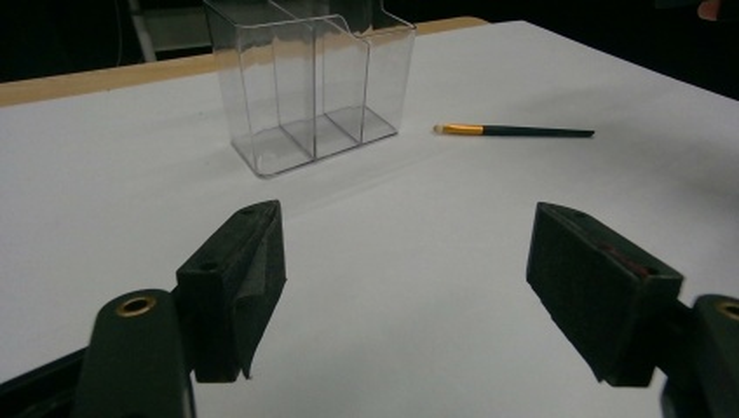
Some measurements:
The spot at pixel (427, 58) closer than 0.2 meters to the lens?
no
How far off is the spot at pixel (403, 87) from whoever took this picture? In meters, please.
approximately 0.289 meters
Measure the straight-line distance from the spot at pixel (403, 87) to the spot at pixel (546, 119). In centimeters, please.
approximately 16.7 centimeters
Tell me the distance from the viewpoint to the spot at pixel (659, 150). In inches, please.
approximately 13.5 inches
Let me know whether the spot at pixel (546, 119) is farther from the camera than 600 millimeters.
no
